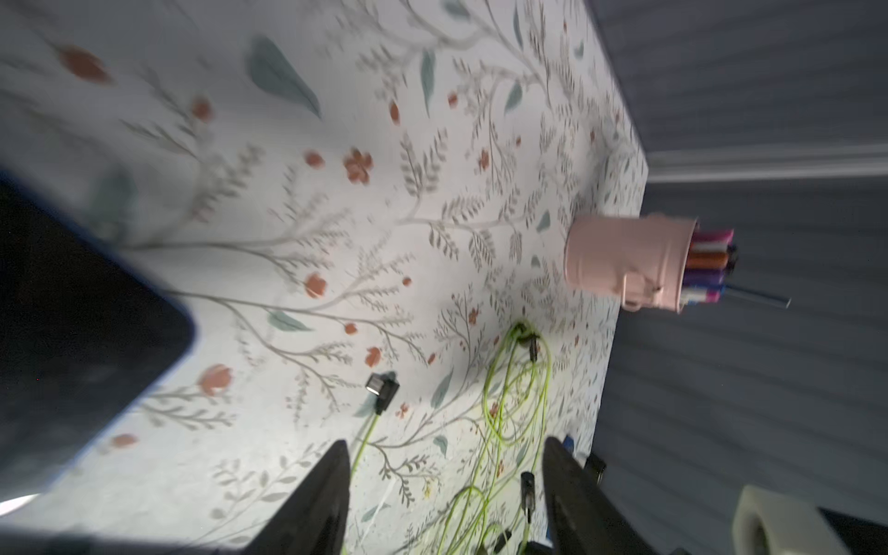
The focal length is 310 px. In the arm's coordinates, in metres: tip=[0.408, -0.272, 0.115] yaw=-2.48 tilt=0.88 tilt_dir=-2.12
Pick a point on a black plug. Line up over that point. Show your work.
Black plug: pixel (384, 386)
Spot straight below the gripper: (305, 362)
Offset right in the image ~ 0.045 m
Offset up in the image ~ -0.030 m
Image right, in the arm's axes = (cos(yaw), sin(yaw)) = (cos(-2.48), sin(-2.48)) = (-0.789, -0.614)
Image up, in the arm's axes = (-sin(yaw), cos(yaw)) = (0.614, -0.789)
Move = offset right * image right + offset up * image up = 0.045 * (-0.789, -0.614) + (-0.030) * (0.614, -0.789) = (-0.054, -0.004) m
Goal = tip + move = (0.408, -0.272) + (-0.054, -0.004) = (0.354, -0.276) m
Length of the move = sqrt((-0.054)**2 + (-0.004)**2) = 0.054 m
Already lined up (within 0.02 m)? 0.054 >= 0.02, so no
